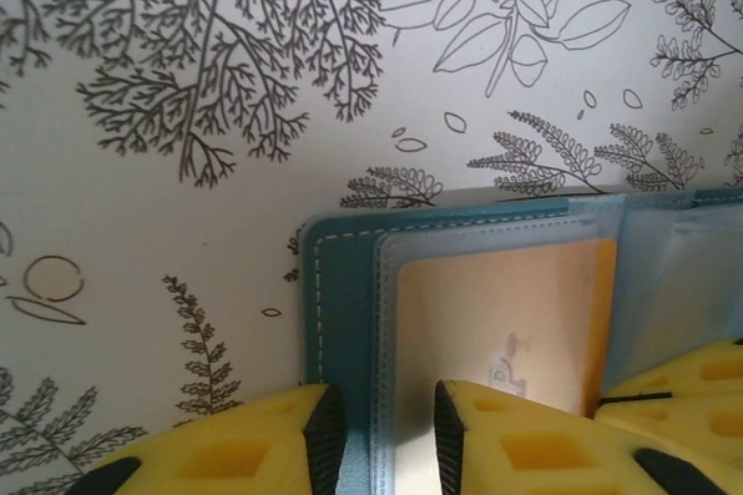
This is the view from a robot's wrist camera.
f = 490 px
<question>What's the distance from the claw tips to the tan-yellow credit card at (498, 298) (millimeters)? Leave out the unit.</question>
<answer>30</answer>
